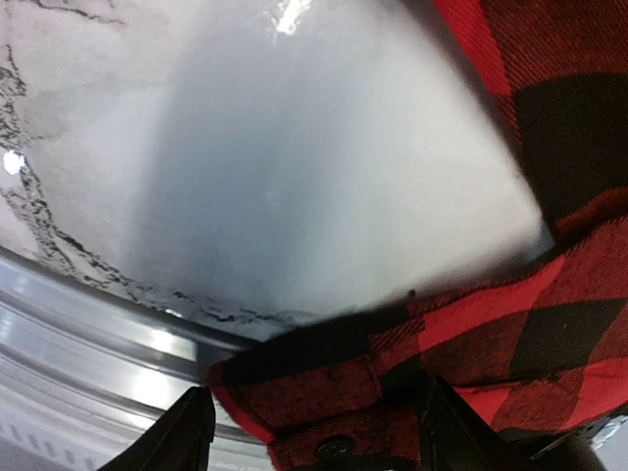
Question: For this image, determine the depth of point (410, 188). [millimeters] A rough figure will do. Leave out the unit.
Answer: 70

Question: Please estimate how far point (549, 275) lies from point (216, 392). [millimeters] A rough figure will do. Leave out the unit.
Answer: 97

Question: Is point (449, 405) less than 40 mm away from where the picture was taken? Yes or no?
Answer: No.

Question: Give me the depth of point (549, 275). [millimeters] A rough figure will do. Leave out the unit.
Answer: 78

